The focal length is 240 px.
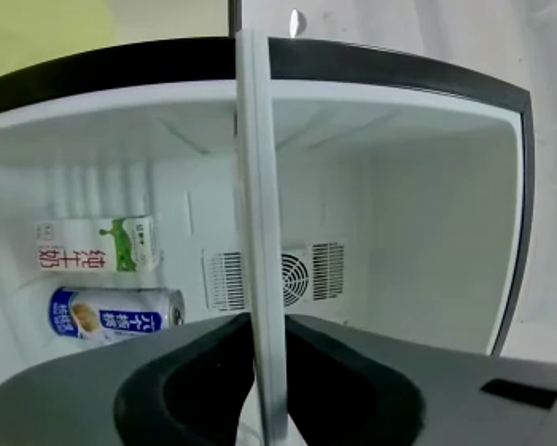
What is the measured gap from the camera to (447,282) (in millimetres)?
212

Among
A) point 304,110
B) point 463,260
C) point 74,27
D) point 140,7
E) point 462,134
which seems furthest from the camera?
point 140,7

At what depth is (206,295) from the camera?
32.8 centimetres

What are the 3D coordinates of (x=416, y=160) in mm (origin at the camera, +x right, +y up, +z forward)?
(152, 66, 240)

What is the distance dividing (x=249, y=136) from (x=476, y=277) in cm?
22.6

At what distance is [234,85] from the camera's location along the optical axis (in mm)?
91

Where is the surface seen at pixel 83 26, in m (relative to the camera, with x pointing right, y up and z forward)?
(-0.334, 0.330, 0.255)

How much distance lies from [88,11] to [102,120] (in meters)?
0.423

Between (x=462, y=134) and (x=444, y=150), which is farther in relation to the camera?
(x=444, y=150)

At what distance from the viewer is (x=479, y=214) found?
17.3cm

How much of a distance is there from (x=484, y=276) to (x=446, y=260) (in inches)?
1.77

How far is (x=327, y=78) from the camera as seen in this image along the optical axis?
0.096 metres

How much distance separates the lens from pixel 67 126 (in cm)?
10.6

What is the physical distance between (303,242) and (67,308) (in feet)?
0.936

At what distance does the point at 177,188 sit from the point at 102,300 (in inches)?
6.22

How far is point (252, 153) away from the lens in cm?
8.0

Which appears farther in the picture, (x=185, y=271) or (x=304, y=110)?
(x=185, y=271)

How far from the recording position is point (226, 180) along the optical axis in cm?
29.9

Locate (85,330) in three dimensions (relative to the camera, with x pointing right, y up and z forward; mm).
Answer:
(-182, -108, 184)

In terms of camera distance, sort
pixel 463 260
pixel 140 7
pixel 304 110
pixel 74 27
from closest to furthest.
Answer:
pixel 304 110
pixel 463 260
pixel 74 27
pixel 140 7

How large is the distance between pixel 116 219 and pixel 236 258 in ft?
0.567

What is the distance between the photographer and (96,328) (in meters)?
0.186

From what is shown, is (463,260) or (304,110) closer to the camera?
(304,110)
